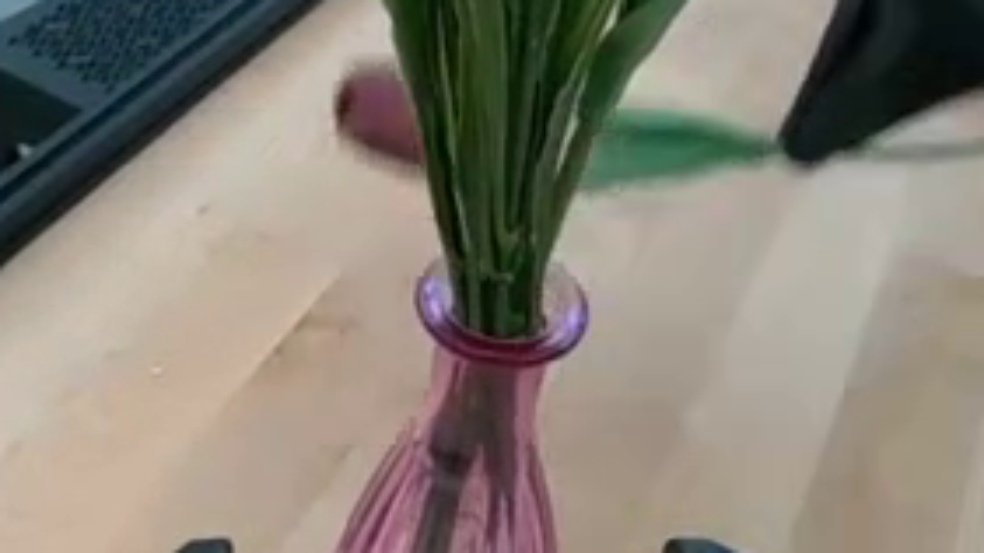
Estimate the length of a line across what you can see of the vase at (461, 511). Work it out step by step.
Physical span ≈ 4.9 cm
Edge pixels: (360, 503), (552, 520)
Span in the image = √((552 - 360)² + (520 - 503)²) = 193 px
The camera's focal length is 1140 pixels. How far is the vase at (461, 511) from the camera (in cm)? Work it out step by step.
Distance from the camera = focal length × physical span / span in the image = 1140 × 4.9 / 193 = 28.9 cm
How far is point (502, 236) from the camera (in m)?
0.209
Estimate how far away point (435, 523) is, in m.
0.274
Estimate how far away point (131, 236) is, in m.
0.469
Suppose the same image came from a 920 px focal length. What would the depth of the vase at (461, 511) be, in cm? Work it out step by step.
Distance from the camera = focal length × physical span / span in the image = 920 × 4.9 / 193 = 23.4 cm
